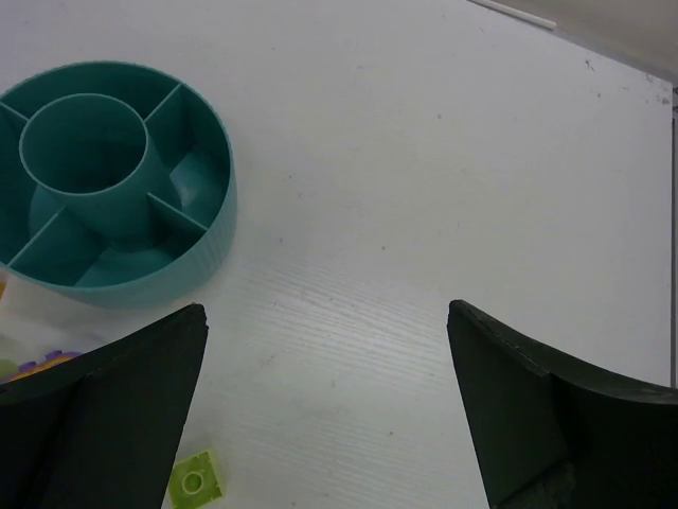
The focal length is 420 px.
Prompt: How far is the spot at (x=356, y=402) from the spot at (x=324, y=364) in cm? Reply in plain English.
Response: Close to 3.7 centimetres.

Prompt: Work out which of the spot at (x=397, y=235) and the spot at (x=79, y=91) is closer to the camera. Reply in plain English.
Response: I'd say the spot at (x=79, y=91).

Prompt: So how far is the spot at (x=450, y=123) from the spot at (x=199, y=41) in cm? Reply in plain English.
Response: Roughly 25.3 centimetres.

